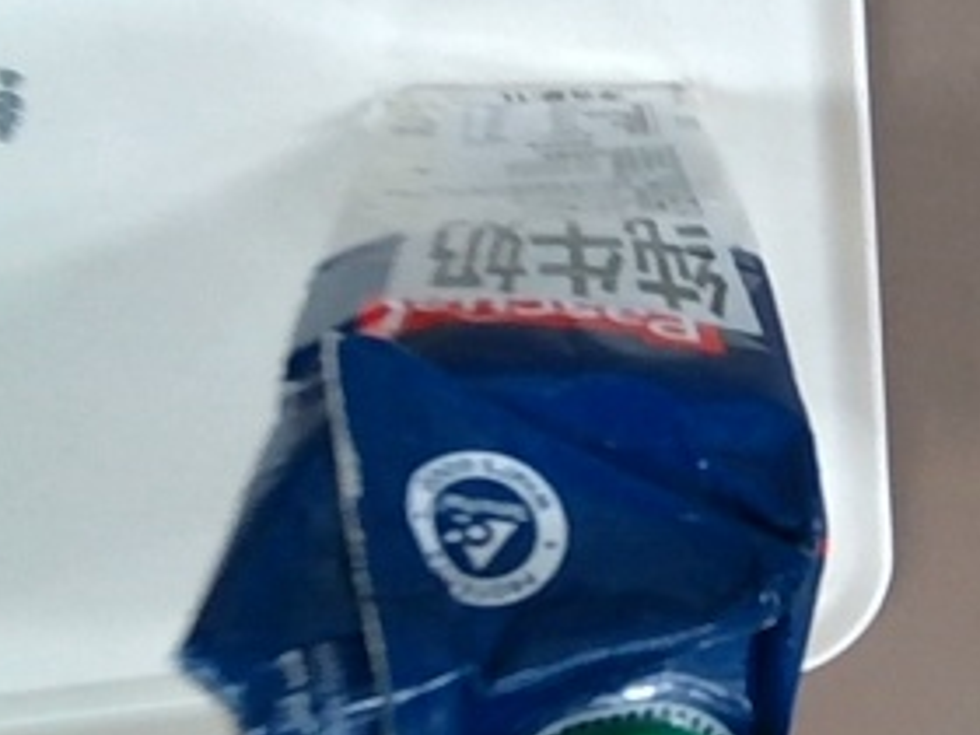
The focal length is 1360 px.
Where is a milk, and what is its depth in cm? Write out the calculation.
Location: (533, 687)
Opposite edges: (194, 620), (819, 572)
Apparent span = √((819 − 194)² + (620 − 572)²) = 627 px
Actual span ≈ 6.6 cm
Depth = focal length × actual span / apparent span = 1360 × 6.6 / 627 = 14.3 cm
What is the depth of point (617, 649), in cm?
13.7
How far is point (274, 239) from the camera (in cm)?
30.7
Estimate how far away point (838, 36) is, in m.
0.297
